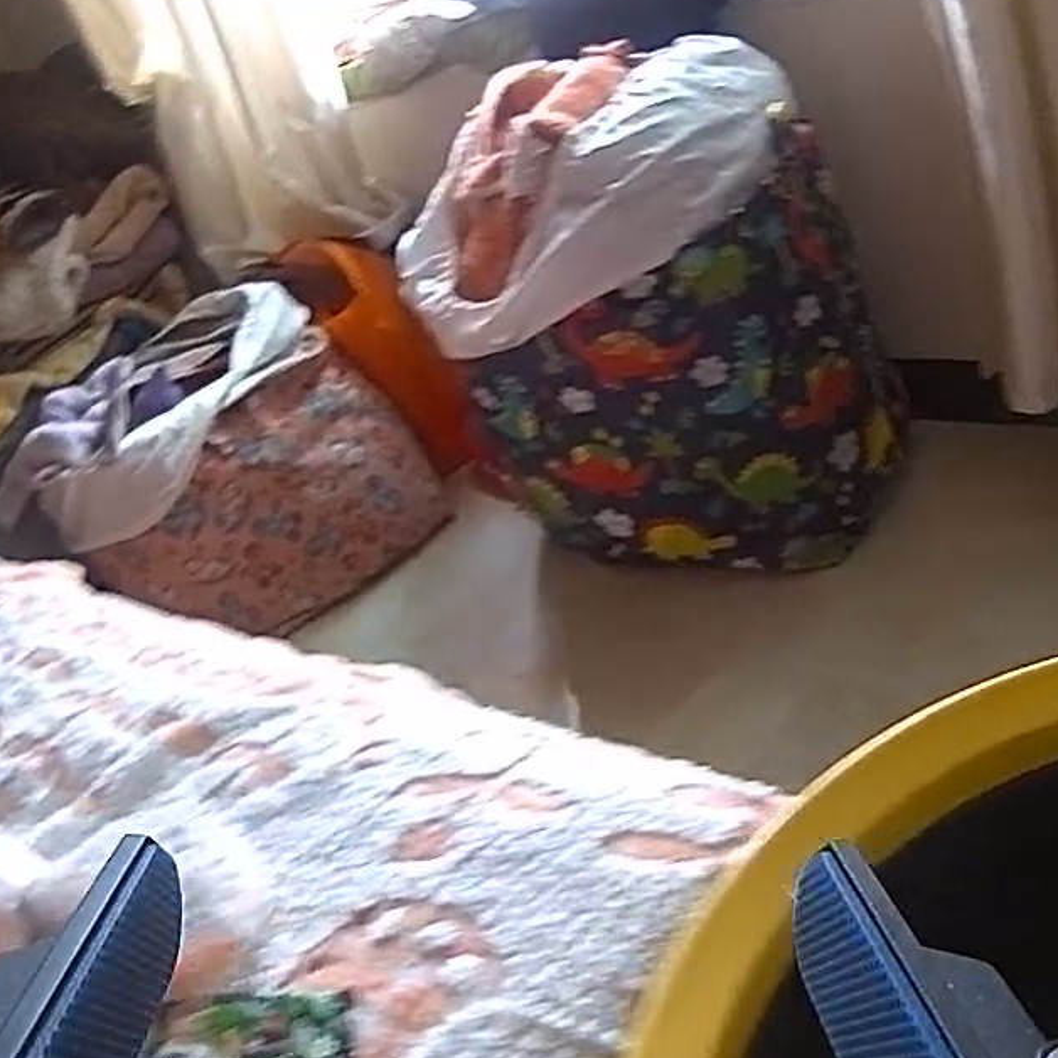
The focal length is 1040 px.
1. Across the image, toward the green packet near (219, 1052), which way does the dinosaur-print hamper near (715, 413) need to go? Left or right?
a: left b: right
a
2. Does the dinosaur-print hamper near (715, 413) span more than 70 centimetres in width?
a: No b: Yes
a
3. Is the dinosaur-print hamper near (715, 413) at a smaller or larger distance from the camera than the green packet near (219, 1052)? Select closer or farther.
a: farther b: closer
a
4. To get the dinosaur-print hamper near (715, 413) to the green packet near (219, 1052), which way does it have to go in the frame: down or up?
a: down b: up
a
